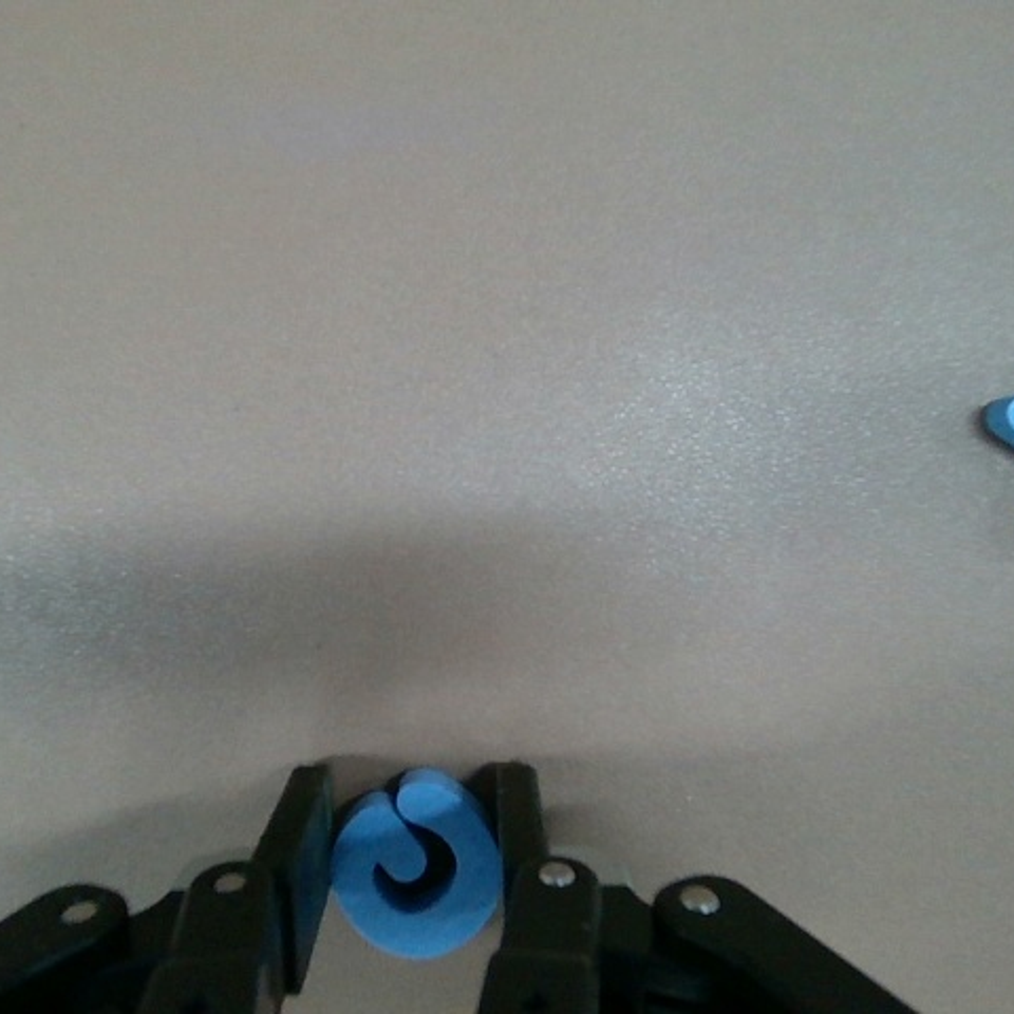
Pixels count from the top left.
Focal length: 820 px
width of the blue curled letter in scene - 2.9 cm
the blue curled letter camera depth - 14.1 cm
